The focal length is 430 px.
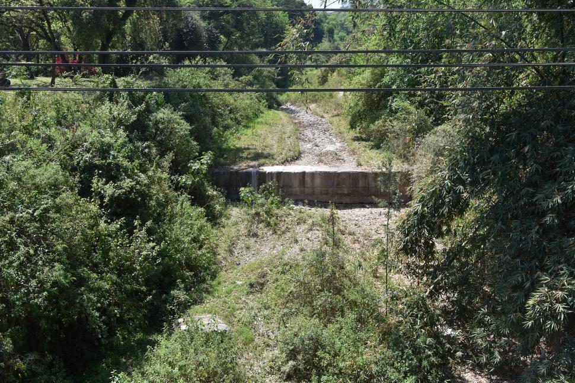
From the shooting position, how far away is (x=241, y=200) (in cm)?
1365

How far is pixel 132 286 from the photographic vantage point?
7551 millimetres

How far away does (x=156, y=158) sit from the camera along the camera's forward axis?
11.2 meters

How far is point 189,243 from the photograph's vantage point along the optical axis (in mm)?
9500

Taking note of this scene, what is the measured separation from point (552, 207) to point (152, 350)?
6.29m

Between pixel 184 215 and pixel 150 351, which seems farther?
pixel 184 215

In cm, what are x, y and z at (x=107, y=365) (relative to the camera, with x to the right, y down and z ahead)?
(-281, 271, 665)

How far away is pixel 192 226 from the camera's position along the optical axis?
33.0 ft

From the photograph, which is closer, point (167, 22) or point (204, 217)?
point (204, 217)

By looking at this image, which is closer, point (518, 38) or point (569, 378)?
point (569, 378)

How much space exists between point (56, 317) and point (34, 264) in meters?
0.86

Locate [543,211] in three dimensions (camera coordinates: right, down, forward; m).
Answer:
(3.34, 0.26, 5.57)

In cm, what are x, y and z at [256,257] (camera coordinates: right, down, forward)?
(-73, 156, 1006)

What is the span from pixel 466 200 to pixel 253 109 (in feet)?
51.8

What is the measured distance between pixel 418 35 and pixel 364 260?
4.99 metres

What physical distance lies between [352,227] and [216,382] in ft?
20.6

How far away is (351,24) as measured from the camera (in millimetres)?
8430

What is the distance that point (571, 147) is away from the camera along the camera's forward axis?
5.29 metres

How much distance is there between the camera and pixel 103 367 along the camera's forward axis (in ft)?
21.4

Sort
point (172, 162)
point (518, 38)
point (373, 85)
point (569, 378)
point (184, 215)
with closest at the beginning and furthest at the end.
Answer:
point (569, 378)
point (518, 38)
point (184, 215)
point (172, 162)
point (373, 85)

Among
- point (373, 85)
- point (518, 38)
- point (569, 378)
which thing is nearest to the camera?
point (569, 378)

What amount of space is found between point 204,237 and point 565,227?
7.25 m

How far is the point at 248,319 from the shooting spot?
7742mm
